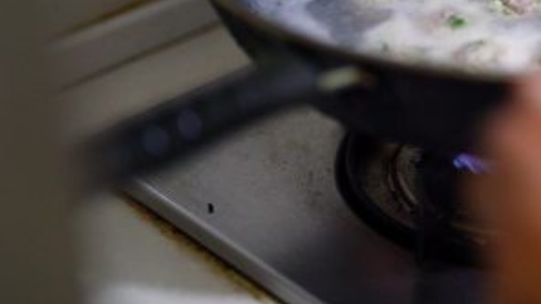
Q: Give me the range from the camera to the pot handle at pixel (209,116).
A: 90.2 cm
